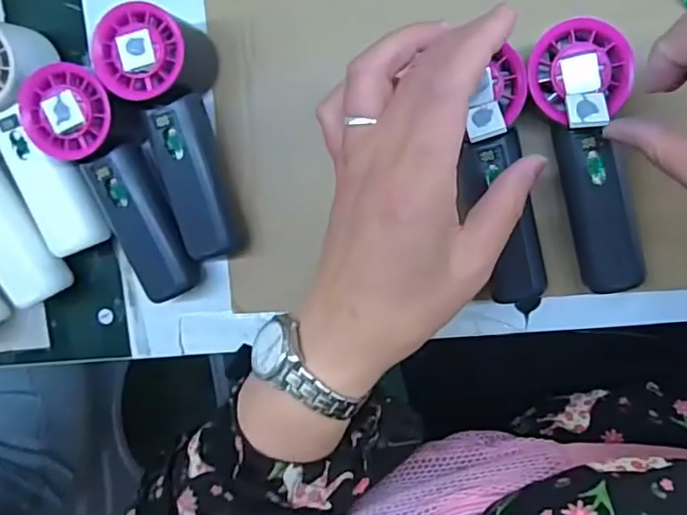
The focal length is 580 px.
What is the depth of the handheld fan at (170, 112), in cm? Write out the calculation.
Endpoints: (117, 4), (243, 250)
True size ≈ 17.5 cm
Apparent size = √((243 - 117)² + (250 - 4)²) = 276 px
Distance from the camera = focal length · true size / apparent size = 580 · 17.5 / 276 = 36.8 cm
